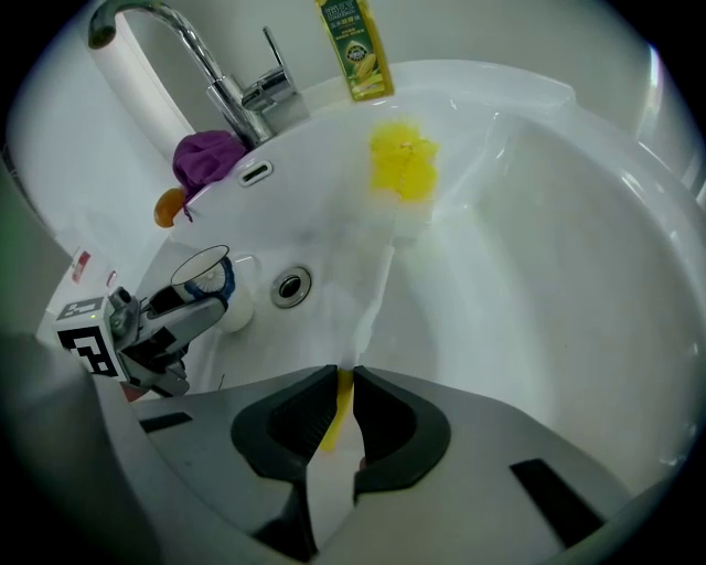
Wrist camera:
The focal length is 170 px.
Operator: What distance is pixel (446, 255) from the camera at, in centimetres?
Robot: roughly 16.5 cm
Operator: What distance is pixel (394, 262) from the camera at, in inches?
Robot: roughly 7.2 in
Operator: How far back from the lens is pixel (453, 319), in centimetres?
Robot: roughly 13.7 cm
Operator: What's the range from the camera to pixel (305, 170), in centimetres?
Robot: roughly 17.0 cm
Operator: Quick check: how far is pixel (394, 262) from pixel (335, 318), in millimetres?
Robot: roughly 90 mm
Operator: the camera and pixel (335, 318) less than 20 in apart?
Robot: yes
